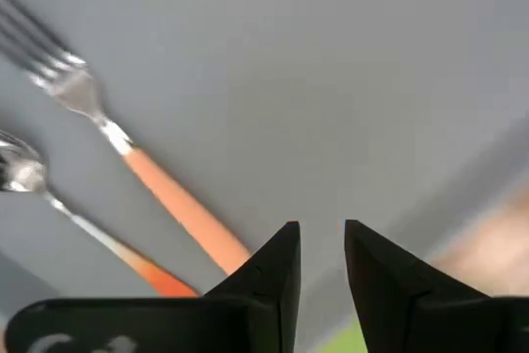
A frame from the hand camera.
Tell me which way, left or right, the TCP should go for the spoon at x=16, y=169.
Left.

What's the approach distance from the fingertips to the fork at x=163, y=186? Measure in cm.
7.9 centimetres.

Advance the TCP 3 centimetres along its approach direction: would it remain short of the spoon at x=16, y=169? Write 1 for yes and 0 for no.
1

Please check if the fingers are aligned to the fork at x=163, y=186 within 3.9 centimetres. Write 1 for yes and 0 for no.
0

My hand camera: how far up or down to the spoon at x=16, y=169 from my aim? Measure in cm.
0.2 centimetres up.

